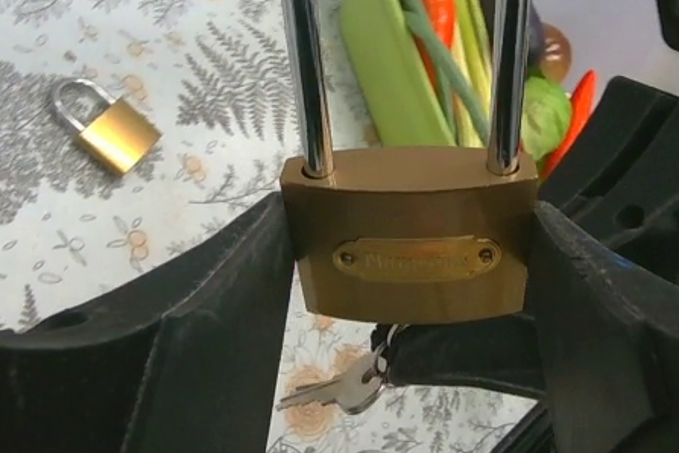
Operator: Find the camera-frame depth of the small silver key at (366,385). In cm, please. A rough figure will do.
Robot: 17 cm.
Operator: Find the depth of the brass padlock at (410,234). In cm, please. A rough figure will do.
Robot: 13 cm.
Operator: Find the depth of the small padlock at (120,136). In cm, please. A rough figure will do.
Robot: 32 cm.
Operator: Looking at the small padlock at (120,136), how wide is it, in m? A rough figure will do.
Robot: Roughly 0.03 m.
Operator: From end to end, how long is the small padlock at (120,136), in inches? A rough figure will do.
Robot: It's about 2 in long.
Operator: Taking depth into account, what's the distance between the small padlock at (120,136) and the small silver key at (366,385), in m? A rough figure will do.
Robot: About 0.23 m, straight-line.
